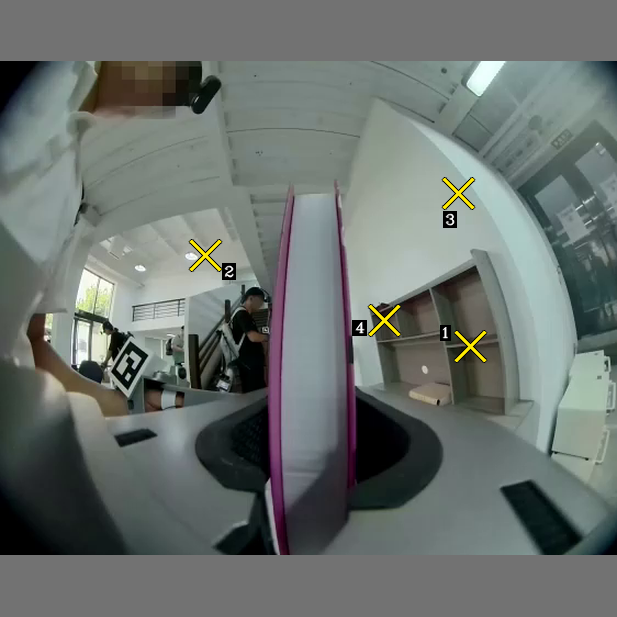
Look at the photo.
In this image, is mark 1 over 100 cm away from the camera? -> no
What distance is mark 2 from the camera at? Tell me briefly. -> It's roughly 521 cm from the lens.
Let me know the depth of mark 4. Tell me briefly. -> It's roughly 123 cm from the lens.
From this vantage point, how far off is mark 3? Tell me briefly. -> Somewhere near 49 cm.
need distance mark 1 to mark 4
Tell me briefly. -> Best guess: 69 cm.
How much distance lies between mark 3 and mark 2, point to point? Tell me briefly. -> I get 651 cm.
